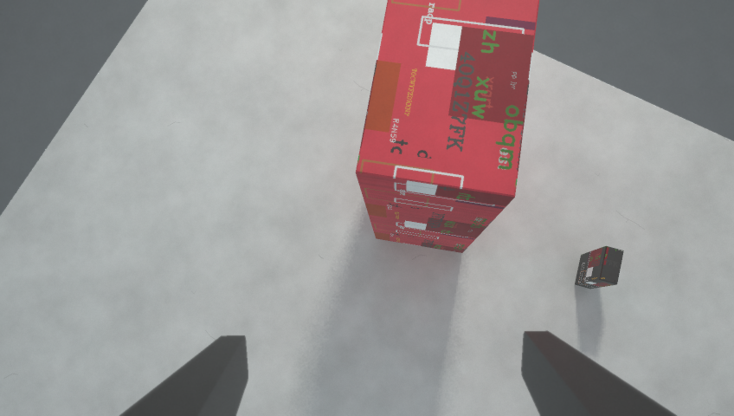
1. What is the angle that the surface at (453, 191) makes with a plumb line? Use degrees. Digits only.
1
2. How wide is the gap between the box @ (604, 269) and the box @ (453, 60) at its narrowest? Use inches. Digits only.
4.4
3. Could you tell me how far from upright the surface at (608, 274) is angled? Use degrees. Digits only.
90
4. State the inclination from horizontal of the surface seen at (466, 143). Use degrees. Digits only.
0
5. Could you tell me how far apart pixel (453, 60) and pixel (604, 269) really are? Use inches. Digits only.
10.1
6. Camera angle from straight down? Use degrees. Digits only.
12
